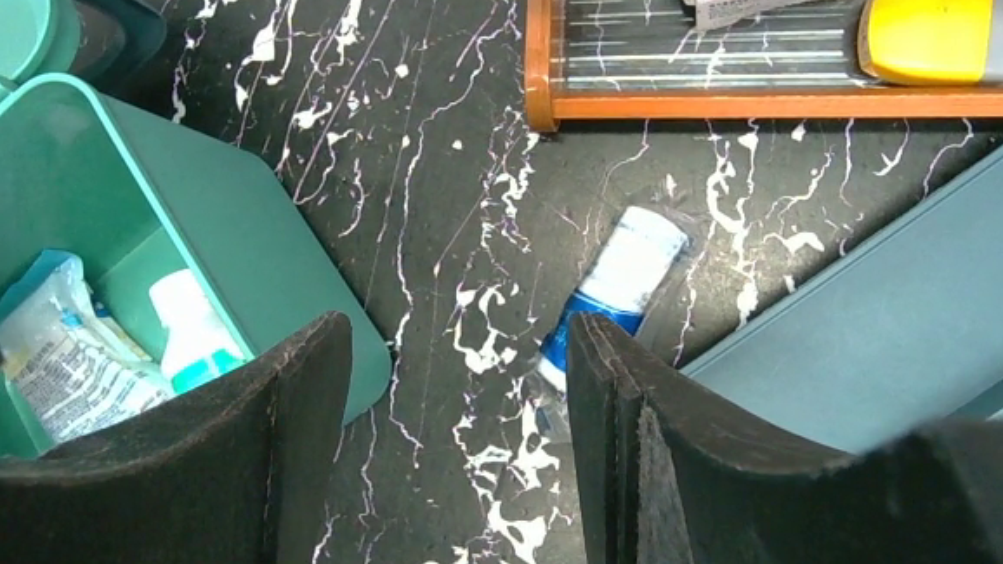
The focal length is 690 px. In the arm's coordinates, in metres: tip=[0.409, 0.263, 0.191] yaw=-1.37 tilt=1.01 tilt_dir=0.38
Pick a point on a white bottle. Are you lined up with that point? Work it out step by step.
White bottle: at (202, 349)
Spot straight below the gripper: (567, 323)
Offset right in the picture ~ -0.159 m
Offset up in the picture ~ -0.013 m
Picture right, in the arm's axes = (cos(yaw), sin(yaw)) = (cos(-1.37), sin(-1.37)) = (0.199, -0.980)
Picture up, in the arm's axes = (-sin(yaw), cos(yaw)) = (0.980, 0.199)
Move = offset right * picture right + offset up * picture up = -0.159 * (0.199, -0.980) + (-0.013) * (0.980, 0.199) = (-0.044, 0.153) m
New position = tip + move = (0.409, 0.263) + (-0.044, 0.153) = (0.365, 0.416) m
Distance to move = sqrt((-0.044)**2 + 0.153**2) = 0.159 m
Lined up (within 0.02 m)? 0.159 >= 0.02, so no
